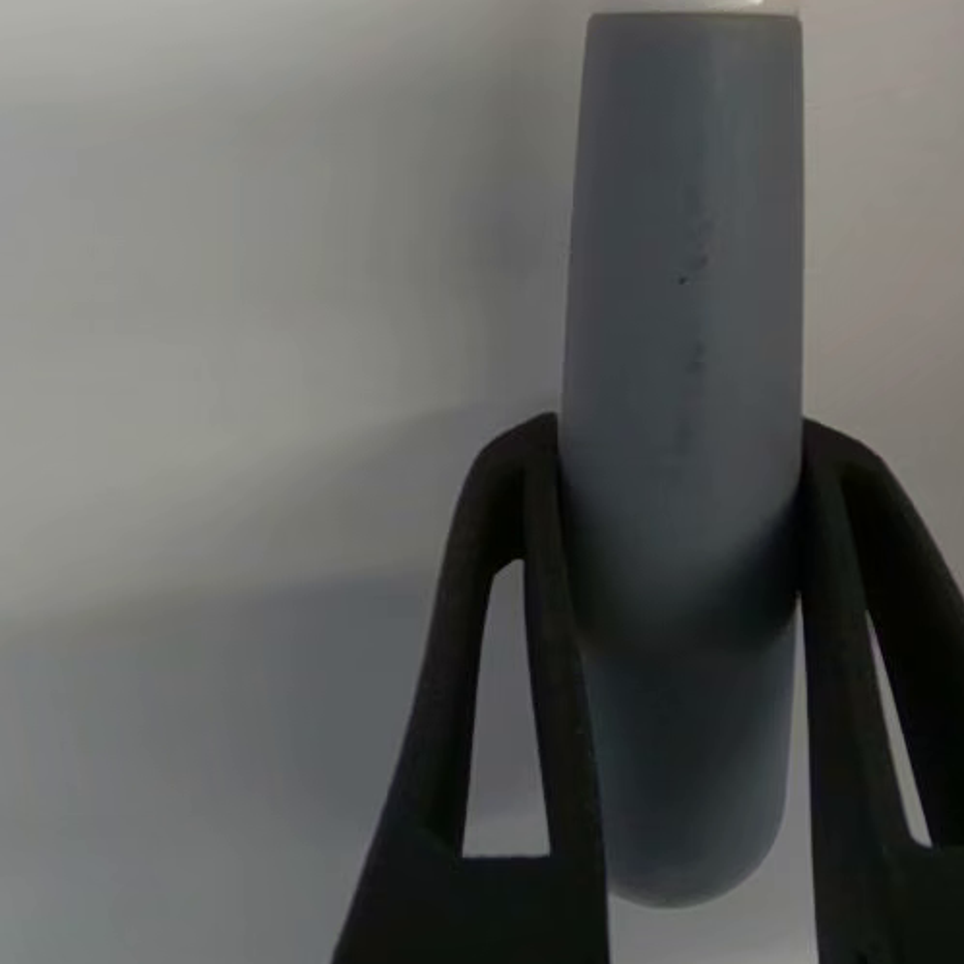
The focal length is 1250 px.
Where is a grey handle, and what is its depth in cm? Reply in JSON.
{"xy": [690, 169], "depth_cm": 10.5}
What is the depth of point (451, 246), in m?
0.137
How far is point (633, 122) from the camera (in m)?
0.105
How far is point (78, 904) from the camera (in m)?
0.150
